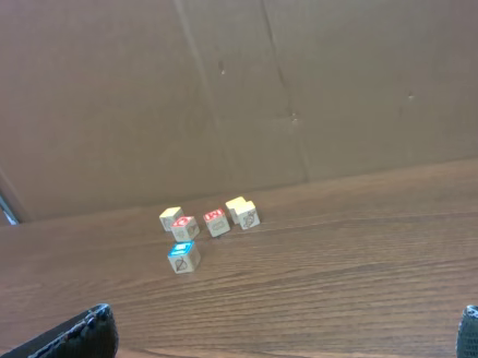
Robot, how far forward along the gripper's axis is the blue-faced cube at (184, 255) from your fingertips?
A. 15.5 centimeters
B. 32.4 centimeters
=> B
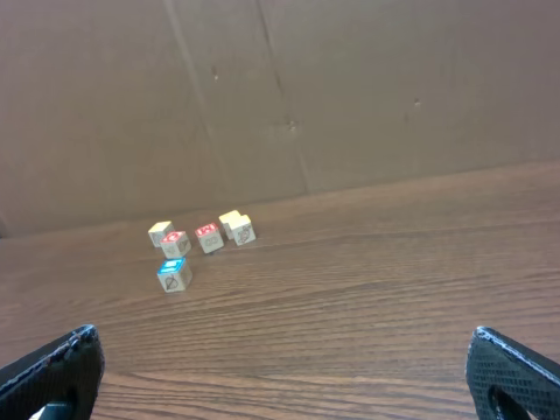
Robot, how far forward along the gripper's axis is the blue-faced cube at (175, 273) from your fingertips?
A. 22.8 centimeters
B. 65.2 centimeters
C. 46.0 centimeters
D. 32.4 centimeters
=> D
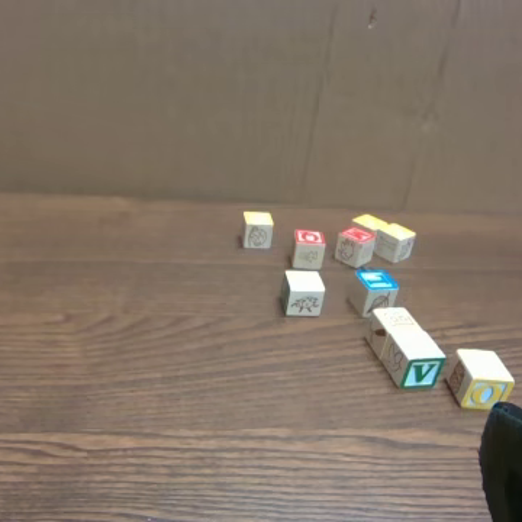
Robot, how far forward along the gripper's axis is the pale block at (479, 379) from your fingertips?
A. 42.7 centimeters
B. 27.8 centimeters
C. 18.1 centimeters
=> C
